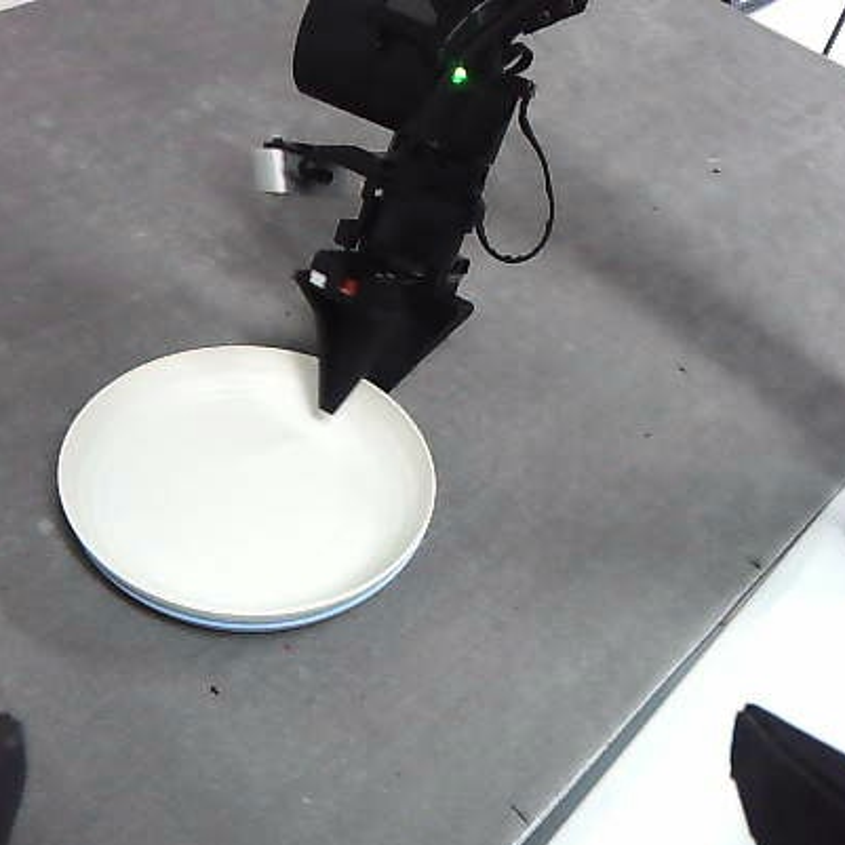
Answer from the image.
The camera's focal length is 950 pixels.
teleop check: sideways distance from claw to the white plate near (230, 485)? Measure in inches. 3.5in left, more or less.
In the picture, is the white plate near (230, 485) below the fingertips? No.
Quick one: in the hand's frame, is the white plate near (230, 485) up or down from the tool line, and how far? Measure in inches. It's 4.3in down in the gripper's frame.
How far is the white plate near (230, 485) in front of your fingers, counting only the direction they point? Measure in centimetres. Around 41.2cm to go.
